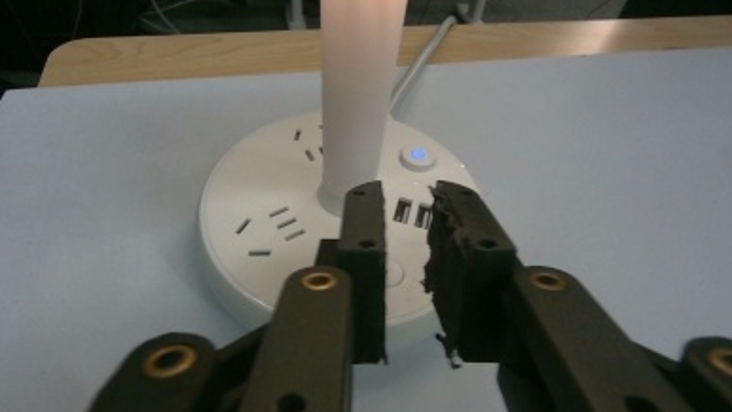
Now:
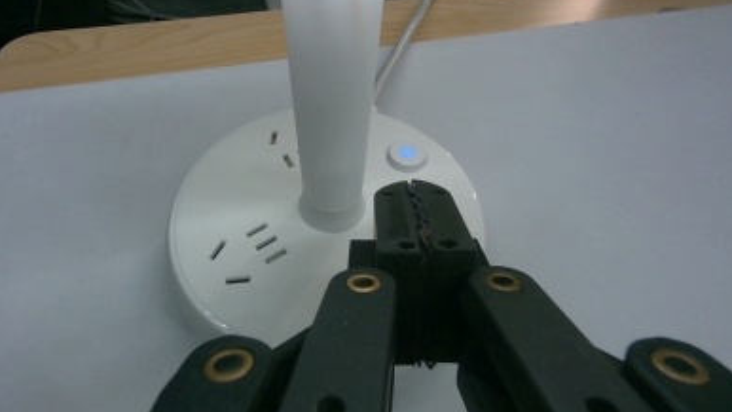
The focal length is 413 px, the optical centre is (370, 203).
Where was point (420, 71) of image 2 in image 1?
[433, 89]
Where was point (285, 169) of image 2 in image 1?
[306, 162]
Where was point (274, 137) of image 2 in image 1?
[297, 135]
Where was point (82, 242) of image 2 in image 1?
[116, 219]
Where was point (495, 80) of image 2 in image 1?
[504, 101]
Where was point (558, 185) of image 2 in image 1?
[559, 197]
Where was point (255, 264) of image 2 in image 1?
[275, 241]
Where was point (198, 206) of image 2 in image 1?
[226, 188]
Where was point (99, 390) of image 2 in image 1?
[124, 348]
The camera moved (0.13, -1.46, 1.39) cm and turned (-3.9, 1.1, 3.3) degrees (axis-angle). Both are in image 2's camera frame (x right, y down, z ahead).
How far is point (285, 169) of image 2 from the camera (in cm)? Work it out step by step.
Match in image 1: (306, 162)
Lens distortion: small
Corrected for the turn = (306, 162) rotated by (3.9, -1.1, -3.3) degrees = (294, 137)
Shift in y = 137 - 169 = -32 px
Pixels from centre = 137 - 203 = -66 px
Depth = (focal length * move down - pixels from centre * move ahead) / shift = (413 * (-1.46) - (-66) * 1.39) / (-32) = (-602.98 - (-91.74)) / (-32) = -511.24 / (-32) = 16.0 cm
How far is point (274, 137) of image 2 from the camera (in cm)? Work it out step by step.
Match in image 1: (297, 135)
Lens distortion: small
Corrected for the turn = (297, 135) rotated by (3.9, -1.1, -3.3) degrees = (283, 110)
Shift in y = 110 - 137 = -27 px
Pixels from centre = 110 - 203 = -93 px
Depth = (focal length * move down - pixels from centre * move ahead) / shift = (413 * (-1.46) - (-93) * 1.39) / (-27) = (-602.98 - (-129.27)) / (-27) = -473.71 / (-27) = 17.5 cm
